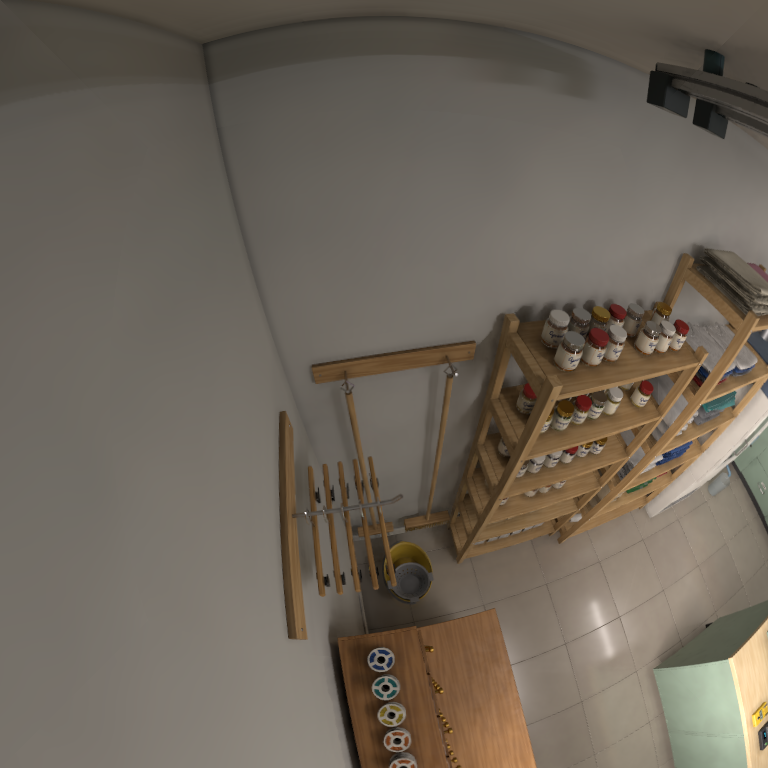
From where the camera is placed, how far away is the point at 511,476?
3.603 feet

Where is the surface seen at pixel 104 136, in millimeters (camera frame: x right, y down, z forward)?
(-256, -227, 188)

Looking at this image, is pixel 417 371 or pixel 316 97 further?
pixel 417 371

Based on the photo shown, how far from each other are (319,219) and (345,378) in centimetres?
46.1

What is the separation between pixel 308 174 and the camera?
2.025 ft

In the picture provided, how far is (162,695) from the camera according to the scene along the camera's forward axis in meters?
0.16

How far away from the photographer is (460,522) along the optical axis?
6.997 ft

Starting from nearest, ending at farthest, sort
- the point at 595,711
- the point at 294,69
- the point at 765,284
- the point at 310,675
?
the point at 294,69 < the point at 310,675 < the point at 765,284 < the point at 595,711

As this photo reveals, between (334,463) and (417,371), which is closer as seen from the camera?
(417,371)

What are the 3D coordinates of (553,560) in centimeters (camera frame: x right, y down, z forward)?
(115.8, 120.6, 198.5)

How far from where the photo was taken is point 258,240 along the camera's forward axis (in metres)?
0.70

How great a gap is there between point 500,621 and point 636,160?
7.797 ft

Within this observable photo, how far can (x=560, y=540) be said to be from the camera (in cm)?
203.4

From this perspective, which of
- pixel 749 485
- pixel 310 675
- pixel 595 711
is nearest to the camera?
pixel 310 675

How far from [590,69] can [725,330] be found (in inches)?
55.43

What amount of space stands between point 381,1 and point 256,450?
80.9cm

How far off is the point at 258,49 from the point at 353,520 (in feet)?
6.85

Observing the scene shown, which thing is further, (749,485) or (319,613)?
(749,485)

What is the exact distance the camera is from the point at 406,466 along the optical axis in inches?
61.02

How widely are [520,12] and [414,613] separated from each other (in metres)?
2.54

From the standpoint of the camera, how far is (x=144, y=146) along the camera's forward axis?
26.2 centimetres

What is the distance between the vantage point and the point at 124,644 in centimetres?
15.1

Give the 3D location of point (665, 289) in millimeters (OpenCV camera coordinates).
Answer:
(1087, -365, 1008)
